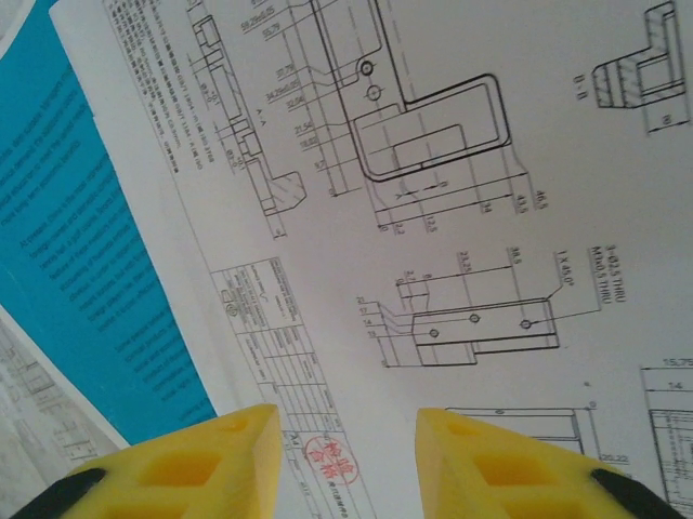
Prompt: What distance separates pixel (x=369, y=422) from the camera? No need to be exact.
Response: 166 mm

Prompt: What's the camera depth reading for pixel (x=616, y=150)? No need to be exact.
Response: 99 mm

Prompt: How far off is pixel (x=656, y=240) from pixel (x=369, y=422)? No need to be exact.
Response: 114 mm

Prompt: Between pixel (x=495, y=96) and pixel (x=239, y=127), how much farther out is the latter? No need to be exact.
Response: 43 mm

